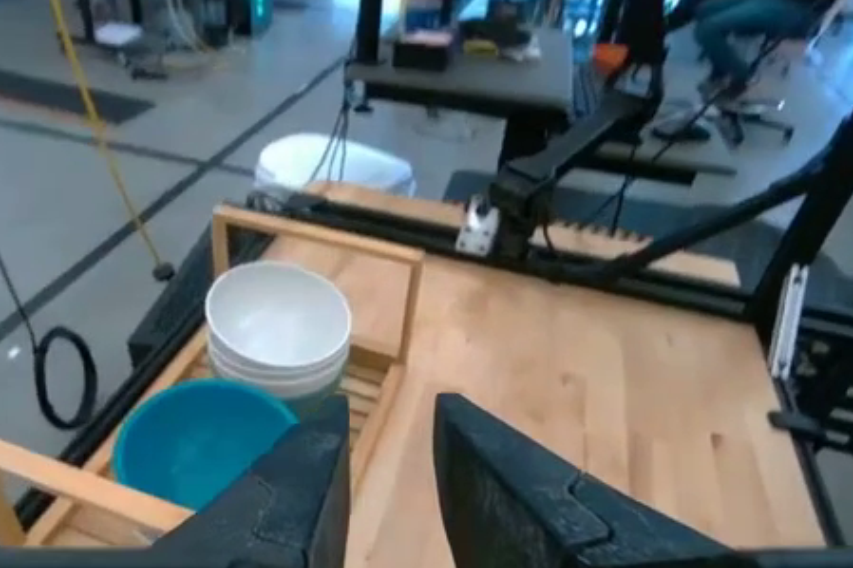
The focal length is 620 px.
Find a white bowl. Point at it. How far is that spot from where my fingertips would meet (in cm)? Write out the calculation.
Where the fingertips would meet: at (396, 422), depth ≈ 11.0 cm
White bowl: at (278, 310), depth ≈ 68.2 cm
Ahead = object depth − fingertip depth = 68.2 − 11.0 = 57.2 cm
Right of the fingertips ≈ -7.8 cm
Down from the fingertips ≈ -2.4 cm
Straight-line distance = √(ahead² + right² + down²) = √(57.2² + (-7.8)² + (-2.4)²) = 57.8 cm
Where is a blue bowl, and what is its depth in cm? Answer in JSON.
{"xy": [206, 426], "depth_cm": 55.5}
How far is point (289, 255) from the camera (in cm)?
95.8
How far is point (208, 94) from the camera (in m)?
3.858
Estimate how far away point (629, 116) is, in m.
0.968
